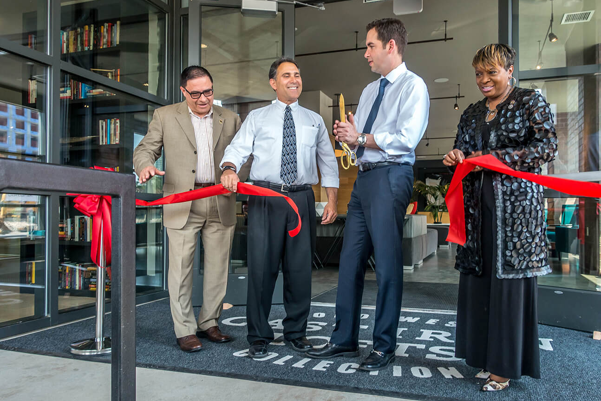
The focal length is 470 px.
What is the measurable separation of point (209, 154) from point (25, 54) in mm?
1493

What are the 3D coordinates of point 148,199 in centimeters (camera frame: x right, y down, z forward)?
(-140, -1, 432)

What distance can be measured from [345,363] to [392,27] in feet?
5.67

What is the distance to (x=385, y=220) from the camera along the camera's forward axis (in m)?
2.33

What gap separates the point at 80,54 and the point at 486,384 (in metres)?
3.67

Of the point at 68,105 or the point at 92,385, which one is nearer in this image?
the point at 92,385

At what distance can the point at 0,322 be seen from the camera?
3.02m

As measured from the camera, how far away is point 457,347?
2227 millimetres

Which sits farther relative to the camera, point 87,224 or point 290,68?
point 87,224

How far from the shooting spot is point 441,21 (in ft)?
25.9

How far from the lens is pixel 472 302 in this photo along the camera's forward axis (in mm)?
2136

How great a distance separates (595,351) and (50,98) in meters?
3.91

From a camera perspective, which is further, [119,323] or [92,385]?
[92,385]

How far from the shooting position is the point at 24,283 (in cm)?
324

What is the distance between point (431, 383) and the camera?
81.9 inches

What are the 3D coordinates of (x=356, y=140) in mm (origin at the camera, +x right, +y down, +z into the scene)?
(277, -299, 2335)

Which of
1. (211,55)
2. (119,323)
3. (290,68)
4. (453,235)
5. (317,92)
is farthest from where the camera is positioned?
(317,92)

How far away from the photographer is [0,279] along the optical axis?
10.3ft

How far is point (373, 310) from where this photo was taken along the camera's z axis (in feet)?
12.5

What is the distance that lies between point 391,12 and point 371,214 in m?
6.06

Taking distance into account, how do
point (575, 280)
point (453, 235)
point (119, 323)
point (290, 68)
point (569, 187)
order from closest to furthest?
point (119, 323)
point (569, 187)
point (453, 235)
point (290, 68)
point (575, 280)

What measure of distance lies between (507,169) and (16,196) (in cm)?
302

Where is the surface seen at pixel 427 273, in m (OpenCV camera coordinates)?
(1.77, 1.01, 6.52)
